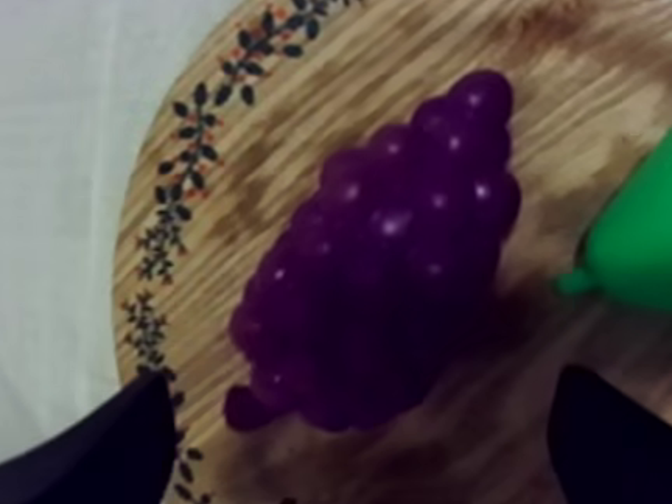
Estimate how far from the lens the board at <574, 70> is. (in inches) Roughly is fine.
Depth: 7 in.
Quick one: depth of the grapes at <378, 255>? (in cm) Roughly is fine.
The grapes at <378, 255> sits about 16 cm away.
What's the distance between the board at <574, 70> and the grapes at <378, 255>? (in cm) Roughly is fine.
~10 cm
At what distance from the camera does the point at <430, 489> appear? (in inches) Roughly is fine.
8 in or so.
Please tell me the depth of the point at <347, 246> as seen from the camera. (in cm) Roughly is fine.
Estimated at 16 cm.
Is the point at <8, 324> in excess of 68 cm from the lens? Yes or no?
No.
